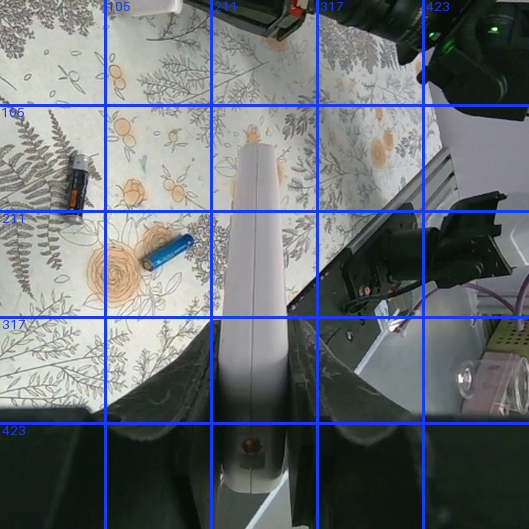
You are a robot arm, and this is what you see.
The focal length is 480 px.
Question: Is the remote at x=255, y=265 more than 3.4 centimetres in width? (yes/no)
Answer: no

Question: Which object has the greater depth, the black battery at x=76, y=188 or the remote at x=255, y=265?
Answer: the black battery

